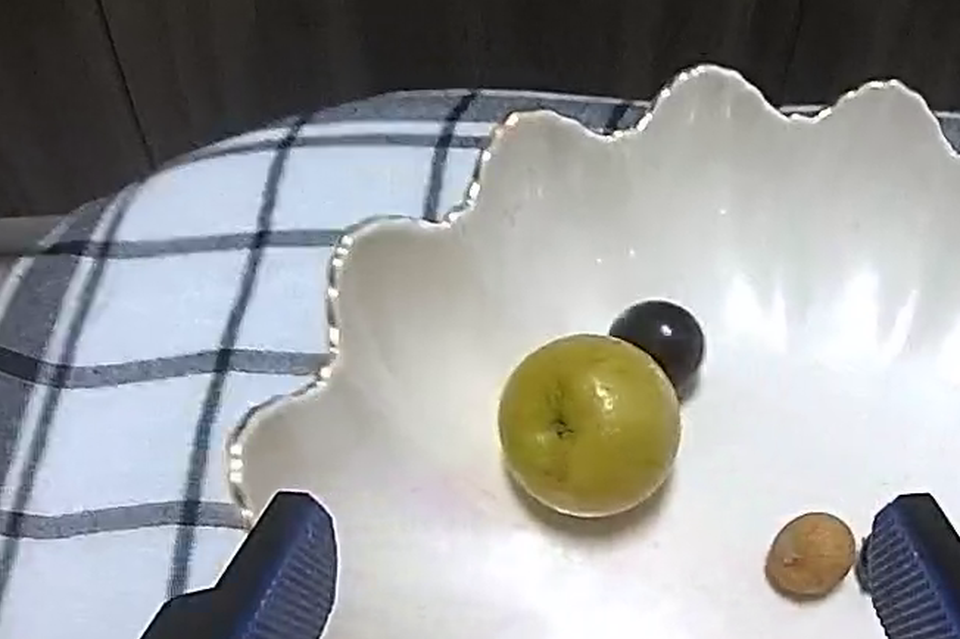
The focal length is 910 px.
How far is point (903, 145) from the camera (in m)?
0.282
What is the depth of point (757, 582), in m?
0.237
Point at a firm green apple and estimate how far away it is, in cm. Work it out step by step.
Position in the image: (588, 424)
Opposite edges: (588, 334), (588, 519)
Size in pixels = 519 - 334 = 185 px
True size ≈ 4.7 cm
Distance = focal length * true size / size in pixels = 910 * 4.7 / 185 = 23.1 cm
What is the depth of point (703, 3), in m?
0.705
